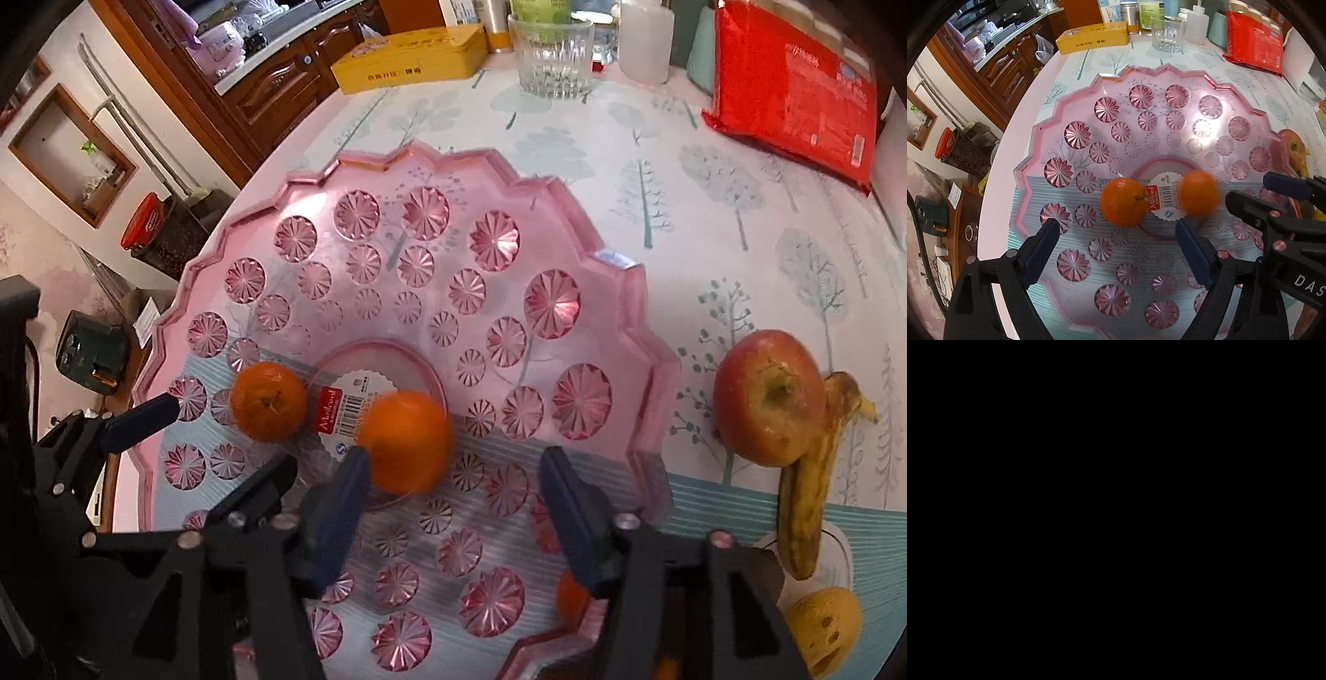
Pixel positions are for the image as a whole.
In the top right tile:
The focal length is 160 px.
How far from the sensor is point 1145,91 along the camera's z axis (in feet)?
0.537

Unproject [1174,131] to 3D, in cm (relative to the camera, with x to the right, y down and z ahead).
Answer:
(7.0, -5.4, 17.7)

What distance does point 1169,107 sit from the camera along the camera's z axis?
169mm

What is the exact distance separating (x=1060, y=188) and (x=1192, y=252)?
11.9 centimetres

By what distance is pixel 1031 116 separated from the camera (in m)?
0.241

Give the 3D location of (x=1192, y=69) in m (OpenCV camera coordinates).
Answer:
(0.156, -0.218, 0.244)

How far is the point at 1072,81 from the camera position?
0.261 metres

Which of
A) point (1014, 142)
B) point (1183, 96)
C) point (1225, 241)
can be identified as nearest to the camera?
point (1225, 241)

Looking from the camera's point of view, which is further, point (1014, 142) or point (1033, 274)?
point (1014, 142)

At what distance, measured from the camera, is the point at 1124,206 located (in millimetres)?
128

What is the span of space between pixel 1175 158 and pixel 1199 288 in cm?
14.2

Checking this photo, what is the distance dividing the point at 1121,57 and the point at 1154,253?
0.358 metres

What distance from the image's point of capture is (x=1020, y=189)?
119mm

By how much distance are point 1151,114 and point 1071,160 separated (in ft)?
0.339

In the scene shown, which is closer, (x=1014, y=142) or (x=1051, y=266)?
(x=1051, y=266)

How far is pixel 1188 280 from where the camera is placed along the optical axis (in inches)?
4.49

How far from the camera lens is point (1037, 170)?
13.2 centimetres

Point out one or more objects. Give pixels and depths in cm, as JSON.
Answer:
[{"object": "pink tray", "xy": [1038, 136], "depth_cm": 13.6}]
